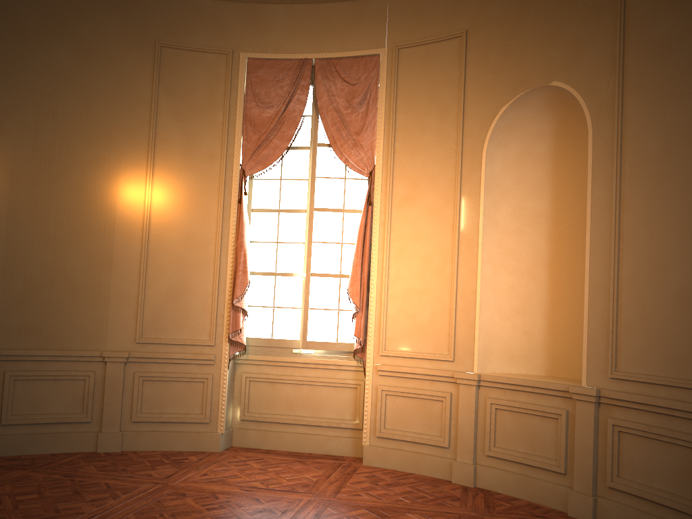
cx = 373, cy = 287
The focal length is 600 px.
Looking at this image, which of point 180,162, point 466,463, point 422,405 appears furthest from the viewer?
point 180,162

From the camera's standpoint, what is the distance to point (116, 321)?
5.41 metres

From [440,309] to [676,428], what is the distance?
2.06m

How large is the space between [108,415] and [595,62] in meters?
4.91

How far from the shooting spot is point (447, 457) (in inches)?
195

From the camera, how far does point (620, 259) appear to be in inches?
157

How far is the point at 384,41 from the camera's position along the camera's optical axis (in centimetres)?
550

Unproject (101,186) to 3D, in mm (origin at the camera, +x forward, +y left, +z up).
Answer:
(5408, 2454, 911)

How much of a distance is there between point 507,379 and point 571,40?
102 inches

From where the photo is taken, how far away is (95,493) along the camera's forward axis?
4116 millimetres

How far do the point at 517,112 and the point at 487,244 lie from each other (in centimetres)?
110

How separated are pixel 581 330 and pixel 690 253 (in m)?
1.27

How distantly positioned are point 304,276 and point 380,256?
828mm

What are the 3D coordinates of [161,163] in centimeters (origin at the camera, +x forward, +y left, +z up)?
(557, 197, 115)

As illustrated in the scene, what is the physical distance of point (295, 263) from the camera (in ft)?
19.0

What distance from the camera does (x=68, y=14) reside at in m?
5.34

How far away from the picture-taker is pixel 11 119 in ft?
16.7

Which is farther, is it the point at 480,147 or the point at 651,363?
the point at 480,147

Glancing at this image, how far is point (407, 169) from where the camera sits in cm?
532

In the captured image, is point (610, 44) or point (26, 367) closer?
point (610, 44)

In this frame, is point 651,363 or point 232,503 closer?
point 651,363

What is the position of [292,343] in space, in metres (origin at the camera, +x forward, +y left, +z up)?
(5.73, 0.78, -0.54)

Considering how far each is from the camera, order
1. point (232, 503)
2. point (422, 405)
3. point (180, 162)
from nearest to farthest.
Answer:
1. point (232, 503)
2. point (422, 405)
3. point (180, 162)
